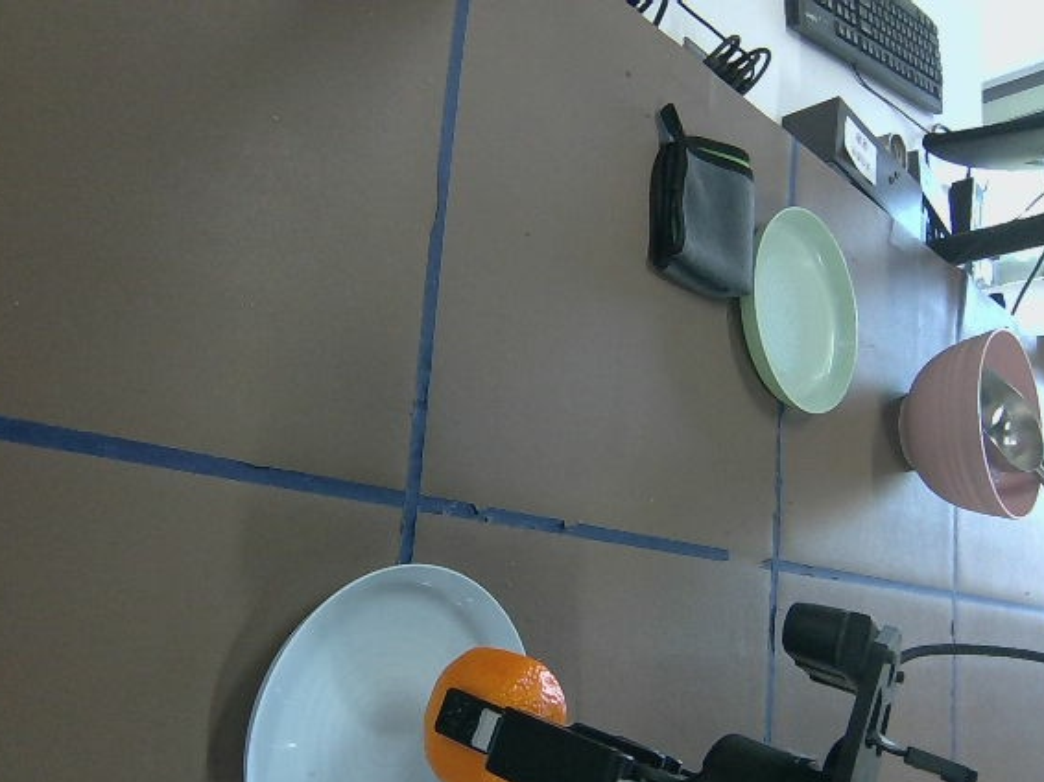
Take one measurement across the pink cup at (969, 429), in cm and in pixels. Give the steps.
Actual size ≈ 17.4 cm
Opposite edges: (969, 340), (969, 508)
Size in the image = 508 - 340 = 168 px
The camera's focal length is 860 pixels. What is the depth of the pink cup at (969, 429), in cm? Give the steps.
Distance = focal length × actual size / size in the image = 860 × 17.4 / 168 = 89.1 cm
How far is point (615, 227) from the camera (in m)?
0.628
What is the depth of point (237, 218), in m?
0.431
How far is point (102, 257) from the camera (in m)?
0.387
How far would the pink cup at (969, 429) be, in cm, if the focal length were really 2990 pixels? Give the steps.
Distance = focal length × actual size / size in the image = 2990 × 17.4 / 168 = 309.7 cm
